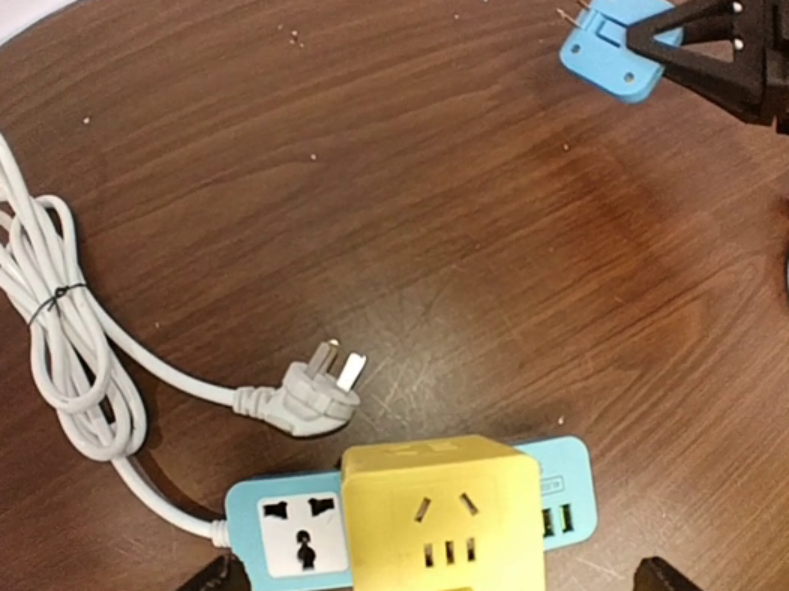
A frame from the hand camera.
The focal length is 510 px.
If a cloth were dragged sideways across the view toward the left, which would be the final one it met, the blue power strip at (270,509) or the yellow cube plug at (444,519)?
the blue power strip
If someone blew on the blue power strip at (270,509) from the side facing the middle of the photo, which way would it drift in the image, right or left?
left
